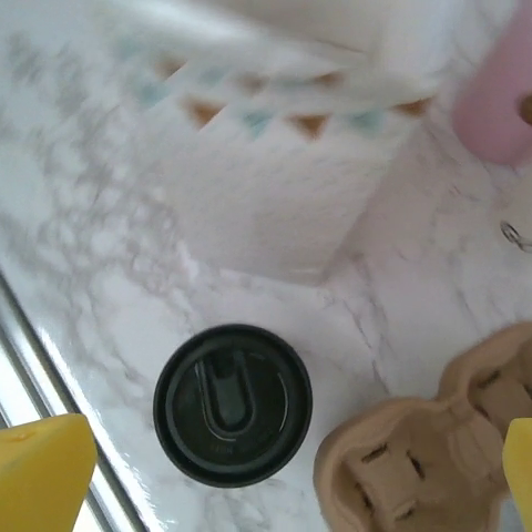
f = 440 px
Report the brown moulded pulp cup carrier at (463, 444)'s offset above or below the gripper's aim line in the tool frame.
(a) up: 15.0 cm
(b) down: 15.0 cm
b

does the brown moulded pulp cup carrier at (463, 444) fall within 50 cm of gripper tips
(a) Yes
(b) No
a

